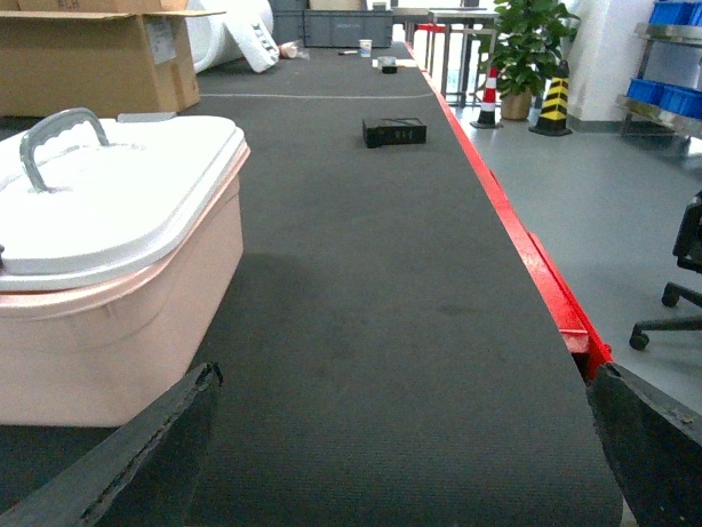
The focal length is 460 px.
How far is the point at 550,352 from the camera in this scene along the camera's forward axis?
42.1cm

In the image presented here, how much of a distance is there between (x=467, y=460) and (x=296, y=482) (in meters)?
0.127

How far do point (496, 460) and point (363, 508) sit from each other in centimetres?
10.5

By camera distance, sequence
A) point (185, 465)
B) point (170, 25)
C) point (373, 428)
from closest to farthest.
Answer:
point (185, 465) → point (373, 428) → point (170, 25)

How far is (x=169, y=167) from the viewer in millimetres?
386

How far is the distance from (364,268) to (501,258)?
17.6cm

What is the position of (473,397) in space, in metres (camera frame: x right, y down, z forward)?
(0.103, 0.112, 0.378)

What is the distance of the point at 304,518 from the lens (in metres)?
0.323

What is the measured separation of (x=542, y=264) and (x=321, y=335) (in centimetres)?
30.0

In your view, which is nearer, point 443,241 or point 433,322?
point 433,322

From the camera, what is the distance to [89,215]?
1.001 feet

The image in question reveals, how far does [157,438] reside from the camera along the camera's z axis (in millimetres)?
78

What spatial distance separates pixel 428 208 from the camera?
0.720m

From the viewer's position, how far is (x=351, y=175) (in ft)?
2.792

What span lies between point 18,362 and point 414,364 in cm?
29.6

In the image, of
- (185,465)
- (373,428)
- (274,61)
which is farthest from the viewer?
(274,61)

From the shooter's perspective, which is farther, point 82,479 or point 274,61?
point 274,61

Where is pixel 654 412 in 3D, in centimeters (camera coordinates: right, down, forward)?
(5.3, 2.6, 7.8)

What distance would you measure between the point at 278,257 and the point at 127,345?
0.294m

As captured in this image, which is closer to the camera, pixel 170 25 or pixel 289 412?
pixel 289 412

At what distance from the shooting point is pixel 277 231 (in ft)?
2.141

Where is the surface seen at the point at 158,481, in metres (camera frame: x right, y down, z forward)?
(-0.033, 0.038, 0.079)

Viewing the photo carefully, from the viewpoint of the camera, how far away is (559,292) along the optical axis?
0.510 metres
